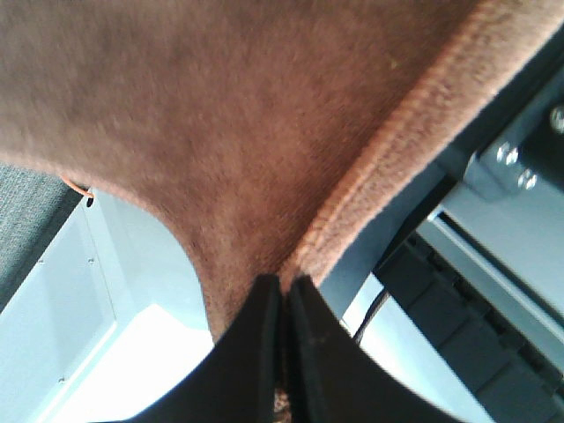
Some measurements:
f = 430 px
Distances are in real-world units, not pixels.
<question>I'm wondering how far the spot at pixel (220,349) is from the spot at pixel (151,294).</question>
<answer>approx. 69.4 centimeters</answer>
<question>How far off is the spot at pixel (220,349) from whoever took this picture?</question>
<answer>approx. 8.0 centimeters</answer>
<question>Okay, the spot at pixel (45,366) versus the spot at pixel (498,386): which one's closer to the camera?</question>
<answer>the spot at pixel (498,386)</answer>
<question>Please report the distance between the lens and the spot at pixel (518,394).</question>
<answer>approx. 25.3 centimeters</answer>
